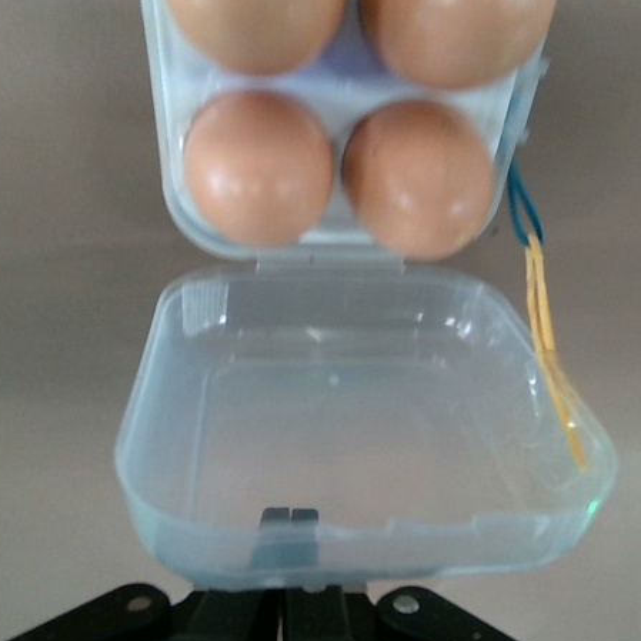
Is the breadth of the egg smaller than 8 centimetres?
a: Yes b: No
a: Yes
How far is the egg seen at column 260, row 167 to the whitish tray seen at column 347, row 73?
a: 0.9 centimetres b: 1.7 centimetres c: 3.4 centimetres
c: 3.4 centimetres
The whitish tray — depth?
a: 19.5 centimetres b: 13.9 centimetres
b: 13.9 centimetres
